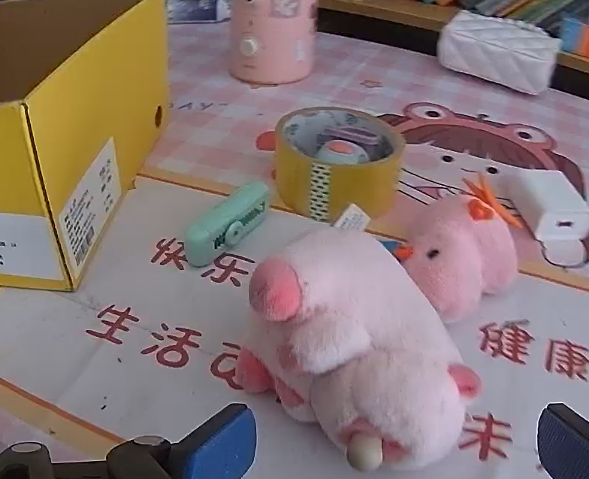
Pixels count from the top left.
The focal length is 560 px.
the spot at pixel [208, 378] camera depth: 10.3 inches
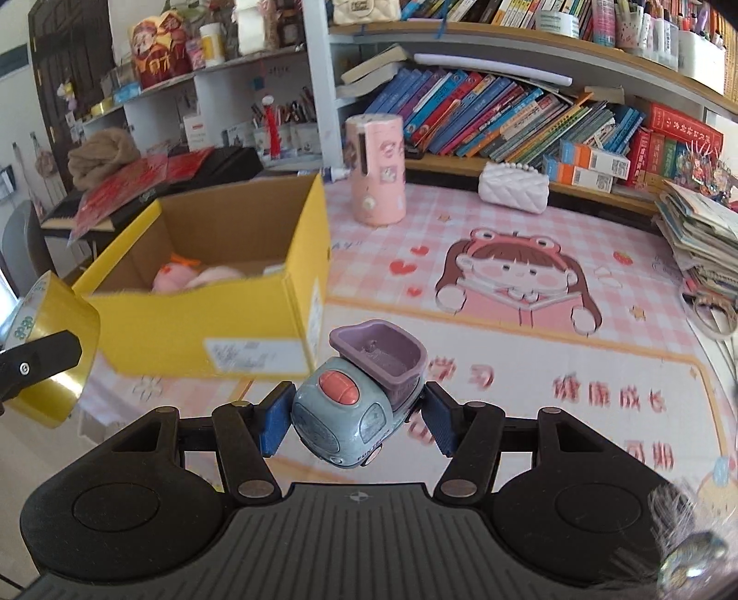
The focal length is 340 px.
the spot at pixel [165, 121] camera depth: 39.7 inches
